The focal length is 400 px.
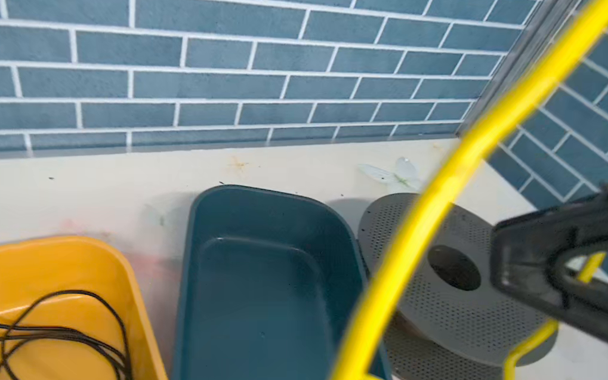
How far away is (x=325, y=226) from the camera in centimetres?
43.7

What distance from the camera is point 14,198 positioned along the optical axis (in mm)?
383

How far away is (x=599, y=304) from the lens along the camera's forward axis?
0.104m

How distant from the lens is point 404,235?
2.65 inches

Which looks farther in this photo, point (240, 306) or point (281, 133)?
point (281, 133)

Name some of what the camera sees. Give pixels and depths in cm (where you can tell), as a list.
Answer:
- grey spool (450, 315): 37.6 cm
- yellow cable (429, 199)

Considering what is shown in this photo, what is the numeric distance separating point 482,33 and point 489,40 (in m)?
0.028

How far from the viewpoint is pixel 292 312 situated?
1.303 feet

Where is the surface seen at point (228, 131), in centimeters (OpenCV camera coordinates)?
(-11.7, -7.8, 60.2)

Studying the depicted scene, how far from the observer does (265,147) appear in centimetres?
60.4

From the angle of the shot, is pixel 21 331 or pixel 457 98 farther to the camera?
pixel 457 98

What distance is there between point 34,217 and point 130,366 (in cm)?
19.3

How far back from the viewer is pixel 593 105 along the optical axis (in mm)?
708

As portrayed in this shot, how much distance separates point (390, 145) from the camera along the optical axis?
708 millimetres

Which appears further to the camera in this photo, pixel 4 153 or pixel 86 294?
pixel 4 153

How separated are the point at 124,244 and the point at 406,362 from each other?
30.5 cm

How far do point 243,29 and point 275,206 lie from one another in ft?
0.728

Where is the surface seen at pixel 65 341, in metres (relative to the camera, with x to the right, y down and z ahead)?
(-0.199, 0.118, 0.297)
